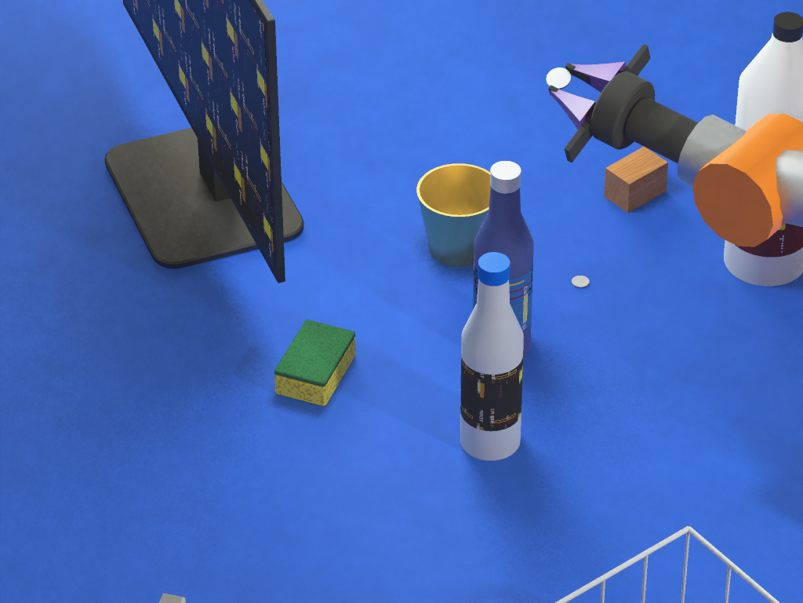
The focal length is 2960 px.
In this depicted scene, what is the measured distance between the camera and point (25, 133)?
3.326 metres

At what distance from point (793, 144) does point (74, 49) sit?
42.51 inches

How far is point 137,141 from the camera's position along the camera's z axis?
10.821 feet

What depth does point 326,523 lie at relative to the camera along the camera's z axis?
286.1cm

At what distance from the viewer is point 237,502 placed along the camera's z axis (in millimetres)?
2883

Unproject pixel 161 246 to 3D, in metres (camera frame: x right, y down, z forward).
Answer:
(-0.257, -0.058, 3.160)

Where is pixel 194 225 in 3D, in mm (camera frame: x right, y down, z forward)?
(-222, -81, 3187)

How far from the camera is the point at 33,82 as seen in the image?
133.79 inches

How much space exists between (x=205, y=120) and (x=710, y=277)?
21.98 inches

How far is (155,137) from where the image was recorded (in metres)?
3.305

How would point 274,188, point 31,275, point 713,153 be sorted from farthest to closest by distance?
point 31,275 > point 274,188 > point 713,153

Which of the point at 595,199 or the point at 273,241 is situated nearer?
the point at 273,241

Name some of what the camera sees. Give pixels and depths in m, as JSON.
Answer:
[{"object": "sponge", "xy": [315, 362], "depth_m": 2.987}, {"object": "bottle", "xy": [492, 367], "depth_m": 2.844}]

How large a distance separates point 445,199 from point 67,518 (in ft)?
1.888

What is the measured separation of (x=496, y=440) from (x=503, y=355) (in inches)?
4.37

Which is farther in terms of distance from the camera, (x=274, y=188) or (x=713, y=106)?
(x=713, y=106)

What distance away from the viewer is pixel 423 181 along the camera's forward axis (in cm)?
313.5

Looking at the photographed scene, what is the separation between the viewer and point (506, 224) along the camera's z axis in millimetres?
2926
